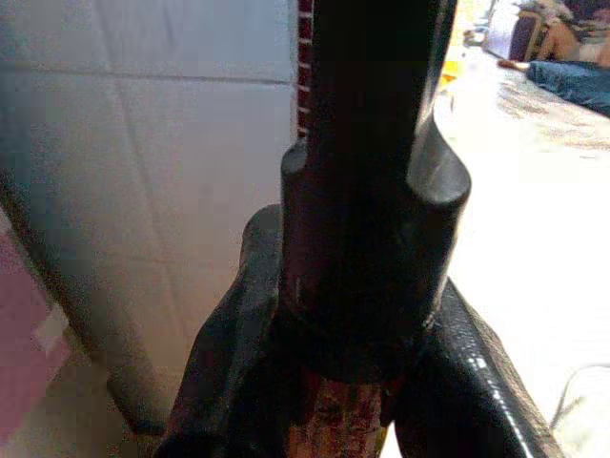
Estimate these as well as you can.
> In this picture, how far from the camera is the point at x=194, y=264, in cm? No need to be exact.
I'd estimate 51 centimetres.
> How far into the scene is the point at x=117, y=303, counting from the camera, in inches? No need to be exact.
Roughly 23 inches.
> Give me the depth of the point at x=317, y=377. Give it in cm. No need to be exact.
The point at x=317, y=377 sits about 6 centimetres away.
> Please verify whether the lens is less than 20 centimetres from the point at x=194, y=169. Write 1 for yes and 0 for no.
0
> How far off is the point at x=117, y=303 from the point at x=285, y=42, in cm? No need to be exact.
About 45 centimetres.
